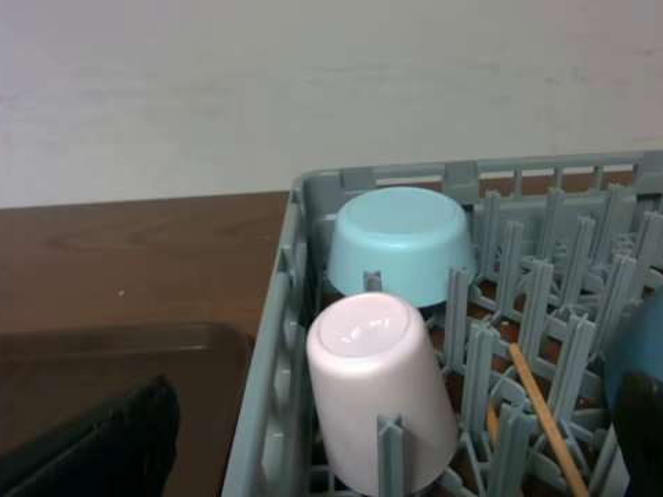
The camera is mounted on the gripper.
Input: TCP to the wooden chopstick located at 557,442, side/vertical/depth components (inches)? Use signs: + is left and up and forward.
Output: -3.7, -5.2, 4.3
